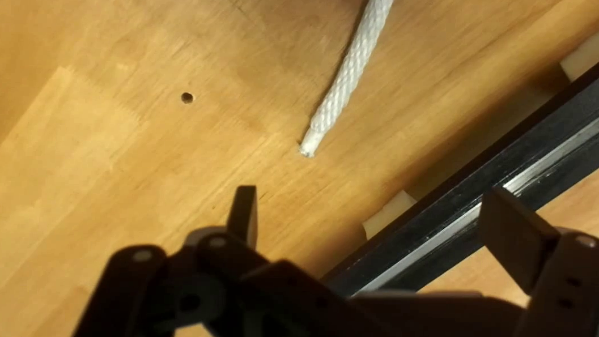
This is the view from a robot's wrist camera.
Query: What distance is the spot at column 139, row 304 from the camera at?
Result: Estimated at 90 millimetres.
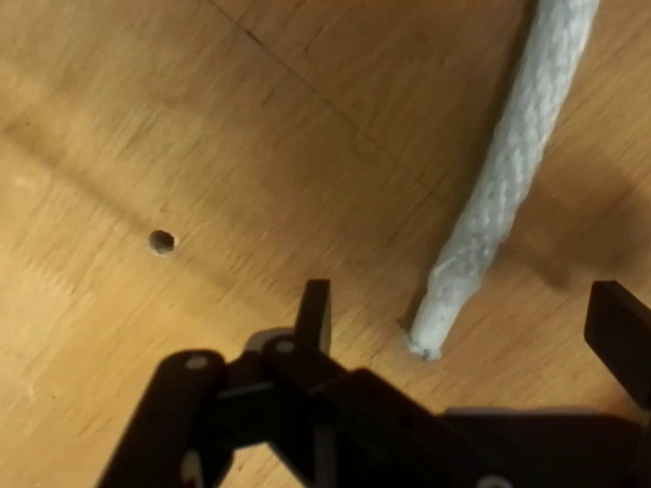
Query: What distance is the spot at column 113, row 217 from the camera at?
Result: Estimated at 193 millimetres.
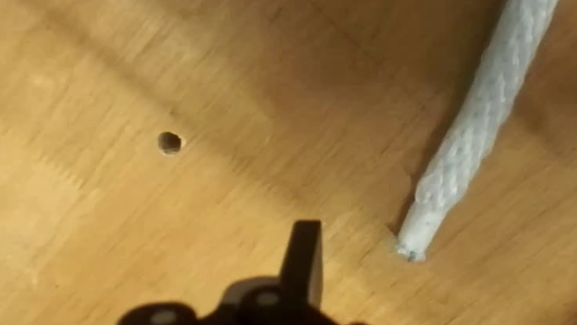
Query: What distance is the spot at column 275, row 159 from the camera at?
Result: Estimated at 235 millimetres.
